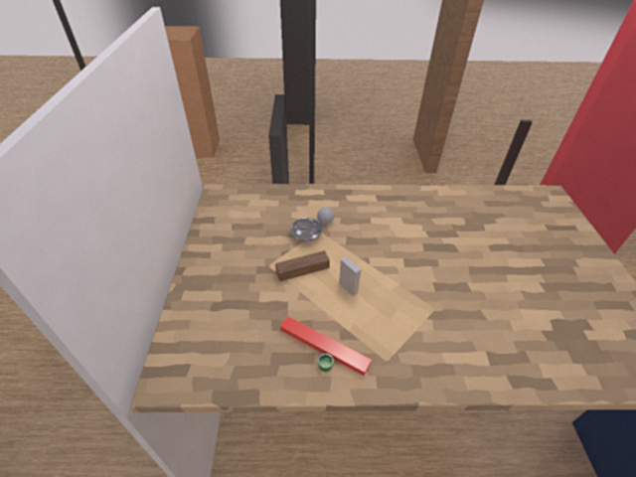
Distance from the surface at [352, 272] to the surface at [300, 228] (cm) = 31
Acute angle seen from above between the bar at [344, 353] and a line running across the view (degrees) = 31
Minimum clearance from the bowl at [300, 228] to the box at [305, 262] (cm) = 6
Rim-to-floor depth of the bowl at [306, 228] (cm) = 2
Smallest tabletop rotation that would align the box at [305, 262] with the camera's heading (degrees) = 69
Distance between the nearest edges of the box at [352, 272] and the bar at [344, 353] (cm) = 16
